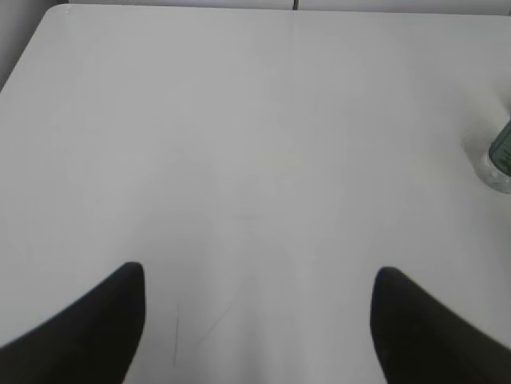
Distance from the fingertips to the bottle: 41.5 centimetres.
